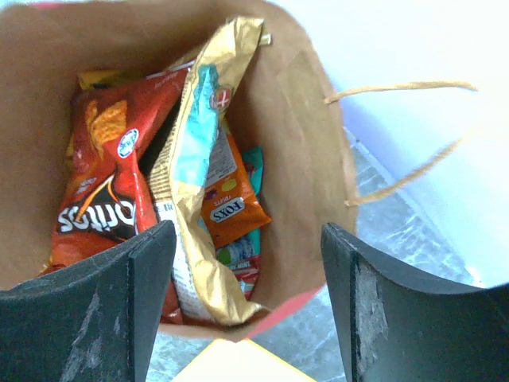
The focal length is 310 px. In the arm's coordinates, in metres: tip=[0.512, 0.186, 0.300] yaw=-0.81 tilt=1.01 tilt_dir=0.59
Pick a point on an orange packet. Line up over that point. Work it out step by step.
Orange packet: pixel (232, 211)
Spot straight below the gripper: (212, 222)
Error right in the image ≈ 0.019 m
Error up in the image ≈ 0.011 m
Image right, in the arm's axes = (cos(yaw), sin(yaw)) = (cos(-0.81), sin(-0.81)) = (0.689, -0.724)
Image up, in the arm's axes = (-sin(yaw), cos(yaw)) = (0.724, 0.689)
Move = error right * image right + error up * image up = 0.019 * (0.689, -0.724) + 0.011 * (0.724, 0.689) = (0.021, -0.006) m
New position = tip + move = (0.512, 0.186) + (0.021, -0.006) = (0.533, 0.180) m
Length of the move = sqrt(0.021^2 + (-0.006)^2) = 0.022 m
Lined up before moving (within 0.02 m)? 0.022 >= 0.02, so no
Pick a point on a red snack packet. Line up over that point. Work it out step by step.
Red snack packet: pixel (106, 207)
Spot straight below the gripper: (212, 222)
Error right in the image ≈ -0.096 m
Error up in the image ≈ 0.012 m
Image right, in the arm's axes = (cos(yaw), sin(yaw)) = (cos(-0.81), sin(-0.81)) = (0.689, -0.724)
Image up, in the arm's axes = (-sin(yaw), cos(yaw)) = (0.724, 0.689)
Move = error right * image right + error up * image up = -0.096 * (0.689, -0.724) + 0.012 * (0.724, 0.689) = (-0.057, 0.078) m
New position = tip + move = (0.512, 0.186) + (-0.057, 0.078) = (0.455, 0.264) m
Length of the move = sqrt((-0.057)^2 + 0.078^2) = 0.097 m
Lined up before moving (within 0.02 m)? 0.097 >= 0.02, so no
